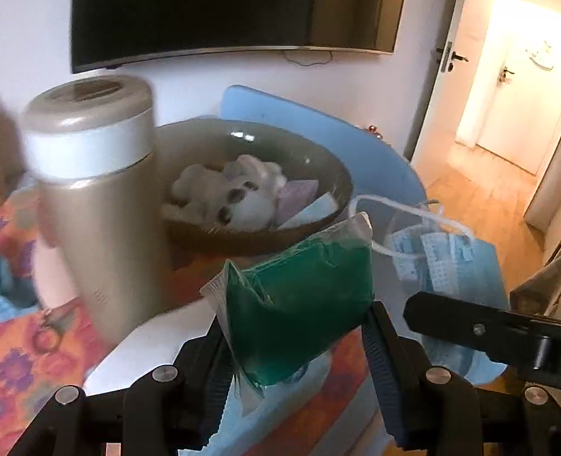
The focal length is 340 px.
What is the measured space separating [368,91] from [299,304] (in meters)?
1.232

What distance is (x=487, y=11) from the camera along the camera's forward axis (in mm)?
1489

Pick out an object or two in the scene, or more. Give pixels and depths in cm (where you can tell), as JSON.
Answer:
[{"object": "white band", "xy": [97, 146]}, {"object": "wide olive-brown bowl", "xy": [328, 177], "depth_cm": 40.5}]

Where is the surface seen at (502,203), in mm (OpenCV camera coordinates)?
(1725, -183, 2248)

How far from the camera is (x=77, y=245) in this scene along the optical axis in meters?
0.150

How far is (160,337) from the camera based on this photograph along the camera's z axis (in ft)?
0.513

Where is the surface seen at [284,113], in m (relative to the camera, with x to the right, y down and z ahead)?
(0.005, -0.198, 0.567)

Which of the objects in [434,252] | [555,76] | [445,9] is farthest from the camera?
[555,76]

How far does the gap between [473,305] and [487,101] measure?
11.963 feet

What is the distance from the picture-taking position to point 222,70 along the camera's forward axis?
640mm

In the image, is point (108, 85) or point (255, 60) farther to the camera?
point (255, 60)

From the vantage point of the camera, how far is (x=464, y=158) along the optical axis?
2.855 m

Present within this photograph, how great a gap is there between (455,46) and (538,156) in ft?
7.780

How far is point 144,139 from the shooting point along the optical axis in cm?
14.1

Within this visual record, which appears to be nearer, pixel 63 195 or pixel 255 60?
pixel 63 195

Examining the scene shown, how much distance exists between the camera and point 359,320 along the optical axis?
0.107m

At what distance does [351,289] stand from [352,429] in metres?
0.167

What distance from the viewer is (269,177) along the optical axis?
39.4cm
